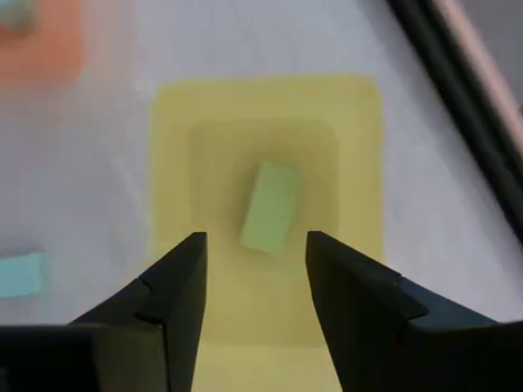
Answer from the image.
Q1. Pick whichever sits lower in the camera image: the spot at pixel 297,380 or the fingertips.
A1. the spot at pixel 297,380

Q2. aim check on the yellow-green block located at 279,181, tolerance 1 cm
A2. no

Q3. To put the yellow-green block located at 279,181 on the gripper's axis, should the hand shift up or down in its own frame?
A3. down

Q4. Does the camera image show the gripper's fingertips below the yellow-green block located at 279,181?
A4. yes

